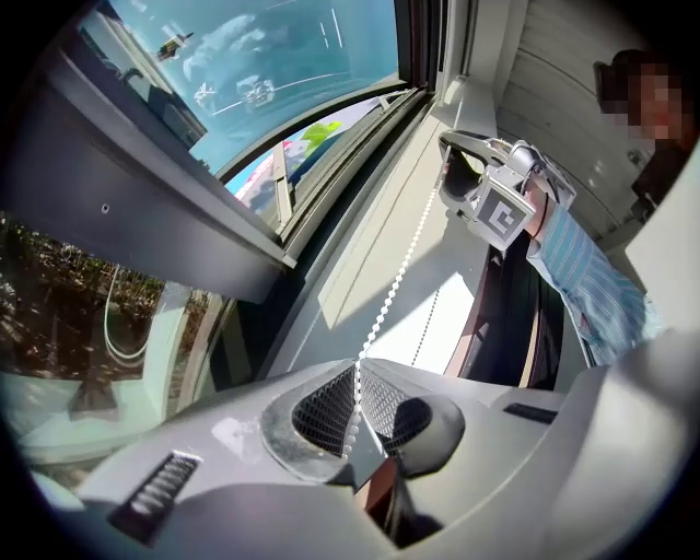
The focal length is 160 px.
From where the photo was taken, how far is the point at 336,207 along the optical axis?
0.892ft

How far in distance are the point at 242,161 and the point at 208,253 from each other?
14.82 inches

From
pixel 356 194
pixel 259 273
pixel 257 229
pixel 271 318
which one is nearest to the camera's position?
pixel 257 229

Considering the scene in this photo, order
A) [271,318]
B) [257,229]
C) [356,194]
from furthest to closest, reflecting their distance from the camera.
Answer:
1. [356,194]
2. [271,318]
3. [257,229]

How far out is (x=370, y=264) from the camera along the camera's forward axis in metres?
0.272

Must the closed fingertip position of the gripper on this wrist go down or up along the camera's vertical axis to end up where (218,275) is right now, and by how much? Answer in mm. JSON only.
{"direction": "up", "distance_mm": 58}

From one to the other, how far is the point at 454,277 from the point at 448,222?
10.6 cm

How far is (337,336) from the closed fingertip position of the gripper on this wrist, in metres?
0.147

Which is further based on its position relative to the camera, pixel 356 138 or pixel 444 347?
pixel 356 138

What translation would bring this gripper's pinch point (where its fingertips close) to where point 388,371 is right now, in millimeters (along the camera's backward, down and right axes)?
(26, -3, 11)

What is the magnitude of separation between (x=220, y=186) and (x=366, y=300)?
234 millimetres

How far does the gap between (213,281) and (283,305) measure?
11.0 cm

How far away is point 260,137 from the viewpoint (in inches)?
12.85

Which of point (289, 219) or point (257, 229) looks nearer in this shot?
point (257, 229)

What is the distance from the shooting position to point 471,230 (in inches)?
7.07

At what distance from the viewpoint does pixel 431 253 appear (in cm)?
26.1

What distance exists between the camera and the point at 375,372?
8.6 cm

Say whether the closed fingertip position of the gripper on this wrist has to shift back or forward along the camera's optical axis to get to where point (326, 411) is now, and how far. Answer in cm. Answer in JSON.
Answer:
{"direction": "back", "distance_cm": 3.6}

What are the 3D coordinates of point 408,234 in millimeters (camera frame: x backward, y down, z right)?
(-276, -79, 96)

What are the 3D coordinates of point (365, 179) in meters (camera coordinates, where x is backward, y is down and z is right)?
(-0.284, -0.188, 0.023)

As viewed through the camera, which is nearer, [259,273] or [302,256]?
[259,273]

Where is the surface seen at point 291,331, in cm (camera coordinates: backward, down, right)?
(-26.1, 8.8, -10.4)

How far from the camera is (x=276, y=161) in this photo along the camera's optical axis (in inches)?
12.45

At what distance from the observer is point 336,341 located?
0.247 meters

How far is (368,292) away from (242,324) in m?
0.220

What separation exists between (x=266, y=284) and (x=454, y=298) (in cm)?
28.9

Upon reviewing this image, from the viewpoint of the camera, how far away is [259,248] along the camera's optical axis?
0.185 metres
